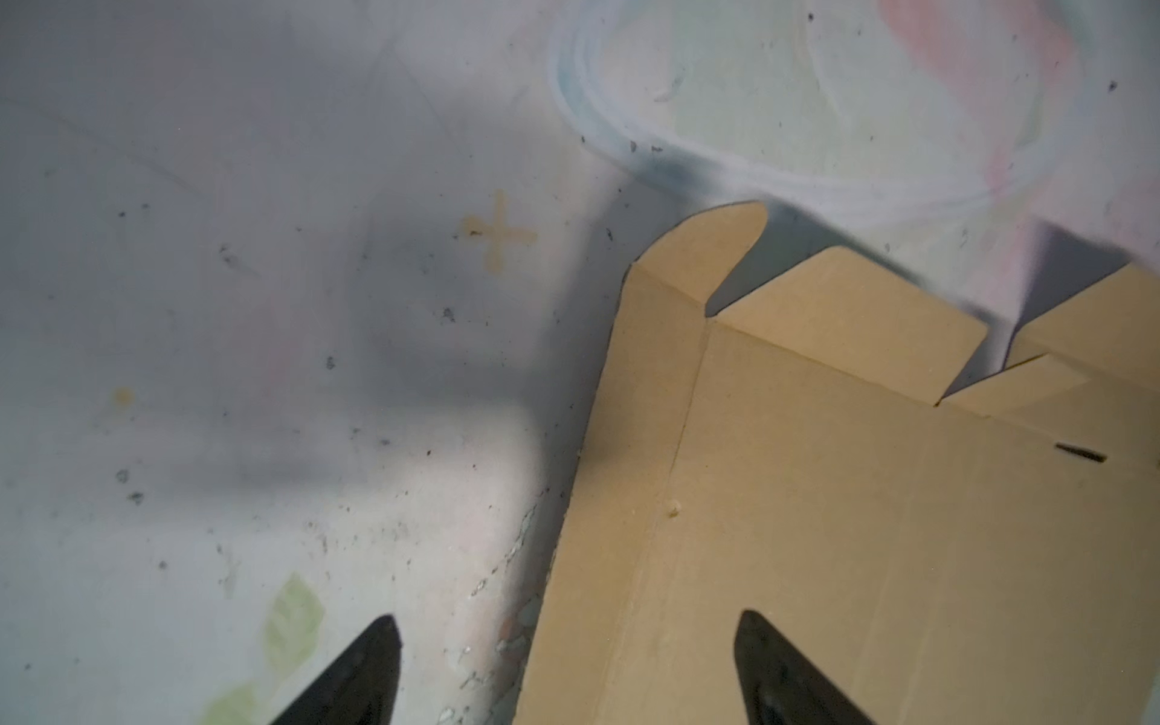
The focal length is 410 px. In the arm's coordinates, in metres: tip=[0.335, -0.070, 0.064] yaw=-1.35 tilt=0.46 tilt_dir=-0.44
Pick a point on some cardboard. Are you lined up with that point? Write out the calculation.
Cardboard: at (879, 533)
Where the gripper would land: (514, 530)
Error right in the image ≈ 0.177 m
Error up in the image ≈ -0.022 m
Image right, in the arm's axes = (cos(yaw), sin(yaw)) = (cos(-1.35), sin(-1.35)) = (0.219, -0.976)
Image up, in the arm's axes = (-sin(yaw), cos(yaw)) = (0.976, 0.219)
Move = error right · image right + error up · image up = 0.177 · (0.219, -0.976) + (-0.022) · (0.976, 0.219) = (0.017, -0.178) m
Goal = tip + move = (0.335, -0.070) + (0.017, -0.178) = (0.352, -0.248) m
Distance to move = √(0.017² + (-0.178)²) = 0.179 m
Lined up (within 0.02 m)? 0.179 ≥ 0.02, so no
